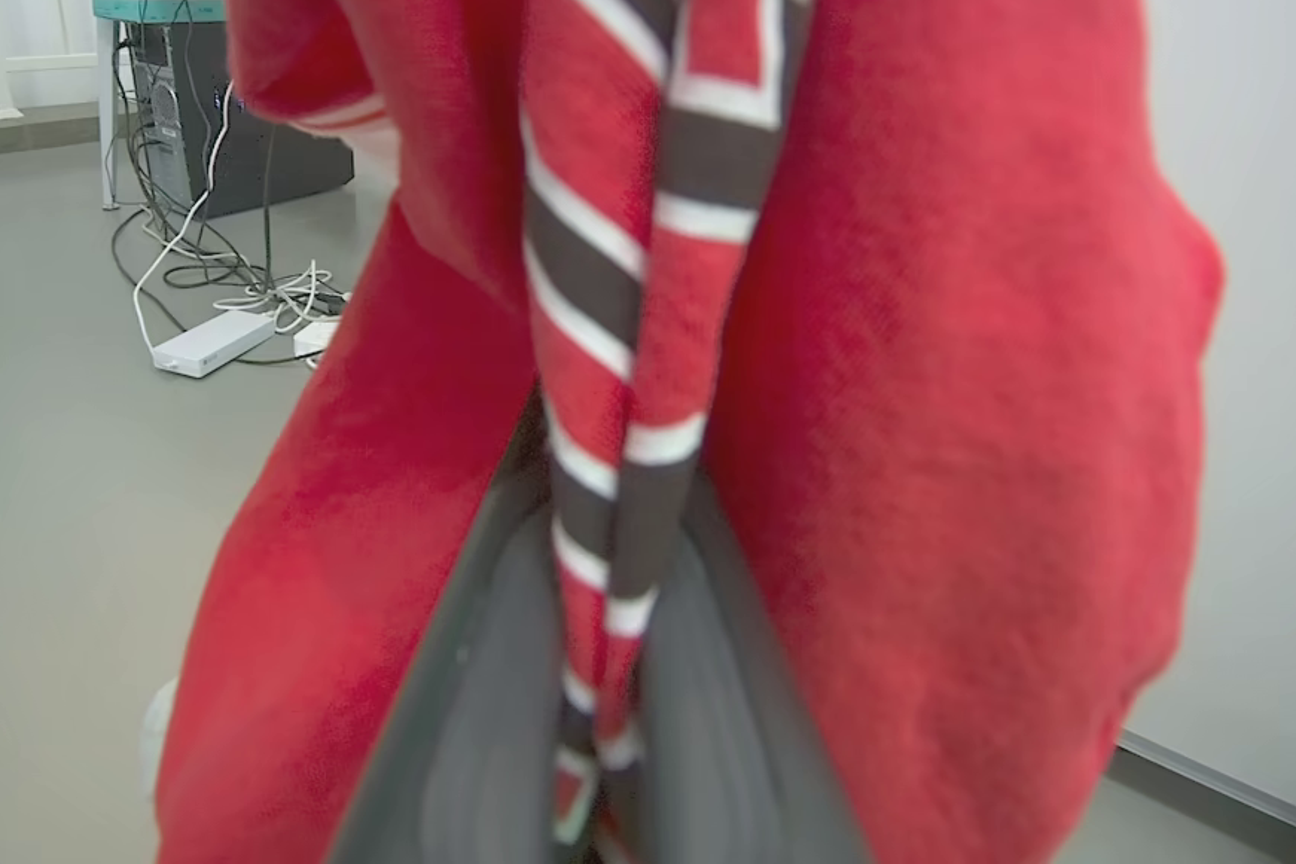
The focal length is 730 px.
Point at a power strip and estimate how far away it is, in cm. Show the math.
Pixel: (192, 353)
Endpoints: (162, 370), (268, 317)
Apparent size = √((268 - 162)² + (370 - 317)²) = 119 px
True size ≈ 19.5 cm
Depth = focal length · true size / apparent size = 730 · 19.5 / 119 = 119.6 cm
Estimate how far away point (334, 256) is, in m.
1.703
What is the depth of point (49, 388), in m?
1.110
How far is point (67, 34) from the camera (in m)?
2.232
